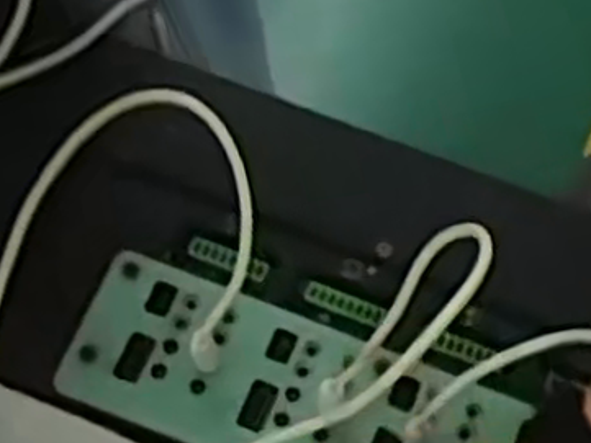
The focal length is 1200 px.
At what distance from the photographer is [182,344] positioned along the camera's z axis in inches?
18.38

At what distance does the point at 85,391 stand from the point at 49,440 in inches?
0.95

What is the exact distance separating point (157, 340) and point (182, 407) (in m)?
0.03

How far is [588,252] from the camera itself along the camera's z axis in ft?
1.52

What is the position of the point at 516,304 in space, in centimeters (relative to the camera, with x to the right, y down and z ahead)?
(8.6, 3.3, 45.9)

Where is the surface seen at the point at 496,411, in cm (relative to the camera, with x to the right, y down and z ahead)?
(7.6, 7.2, 44.9)

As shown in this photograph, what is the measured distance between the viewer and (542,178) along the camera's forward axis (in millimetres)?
1308

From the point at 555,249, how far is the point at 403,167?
0.07 meters

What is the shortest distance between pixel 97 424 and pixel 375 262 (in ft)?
0.39

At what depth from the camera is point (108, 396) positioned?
45.9cm

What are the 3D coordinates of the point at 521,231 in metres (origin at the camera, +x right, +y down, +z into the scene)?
(0.089, 0.004, 0.465)

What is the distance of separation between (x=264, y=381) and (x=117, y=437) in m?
0.06

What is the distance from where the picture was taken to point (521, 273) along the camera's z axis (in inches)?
18.15

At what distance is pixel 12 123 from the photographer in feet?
1.59

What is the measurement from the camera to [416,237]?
0.47 m

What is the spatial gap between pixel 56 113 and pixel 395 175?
13.2 centimetres

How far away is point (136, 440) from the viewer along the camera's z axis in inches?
17.66

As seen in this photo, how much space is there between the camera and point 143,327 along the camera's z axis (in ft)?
1.54
